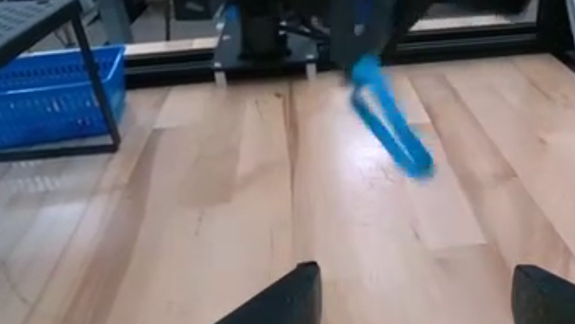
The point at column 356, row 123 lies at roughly 52.0 cm from the camera.
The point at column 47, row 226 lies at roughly 43.0 cm from the camera.
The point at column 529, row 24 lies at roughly 66.9 cm from the camera.
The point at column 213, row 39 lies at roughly 76.3 cm from the camera.
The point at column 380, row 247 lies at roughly 35.1 cm from the camera.
